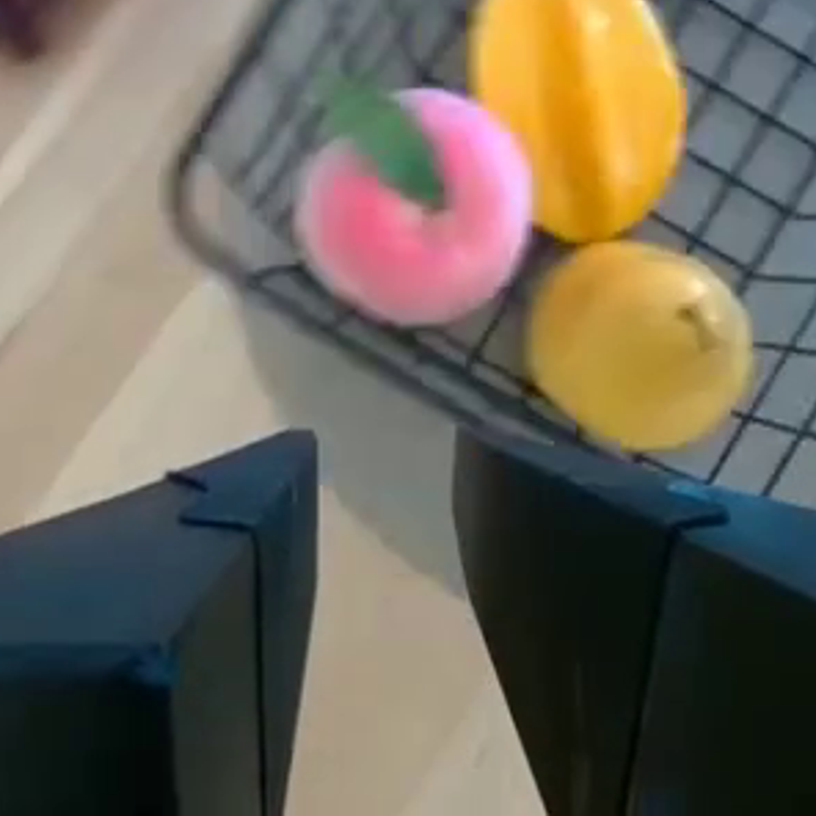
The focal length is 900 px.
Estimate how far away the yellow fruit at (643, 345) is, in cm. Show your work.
Actual size ≈ 7.3 cm
Opposite edges: (525, 345), (751, 345)
Size in pixels = 751 − 525 = 226 px
Distance = focal length × actual size / size in pixels = 900 × 7.3 / 226 = 29.1 cm
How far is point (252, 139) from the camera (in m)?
0.36
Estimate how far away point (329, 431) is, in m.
0.36
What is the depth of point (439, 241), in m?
0.28
